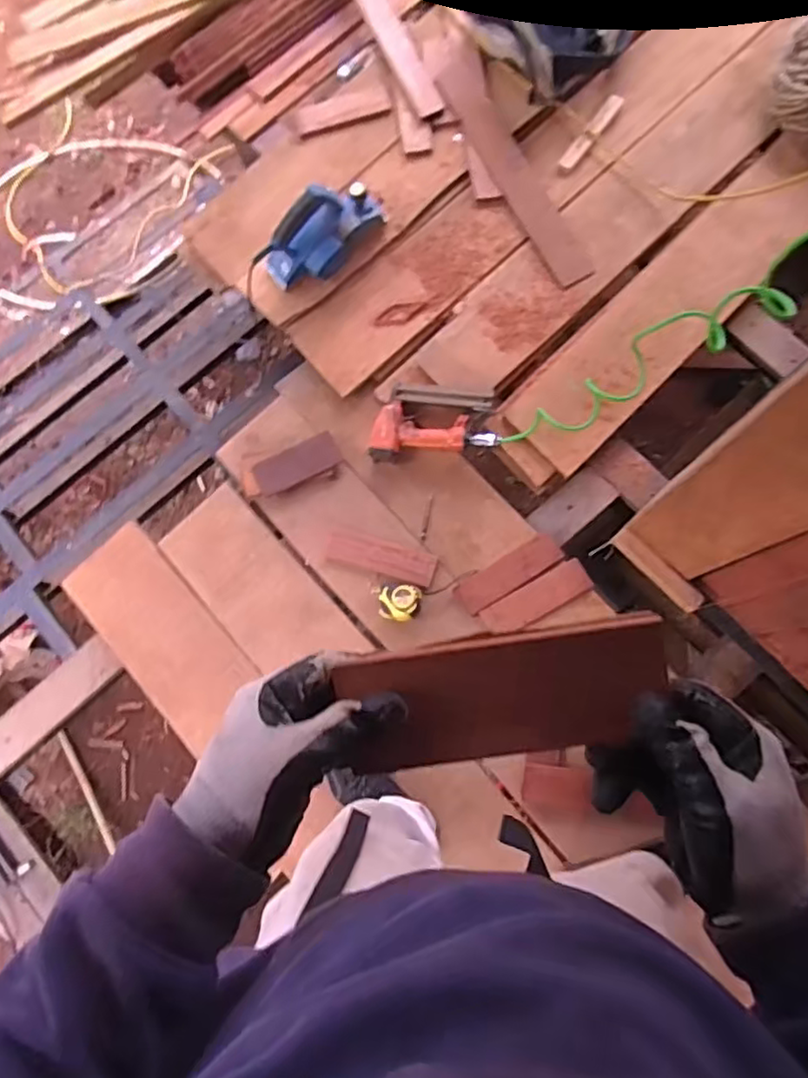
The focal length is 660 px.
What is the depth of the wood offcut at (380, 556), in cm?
130.6
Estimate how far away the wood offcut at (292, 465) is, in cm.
134.3
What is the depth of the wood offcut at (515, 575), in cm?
128.7
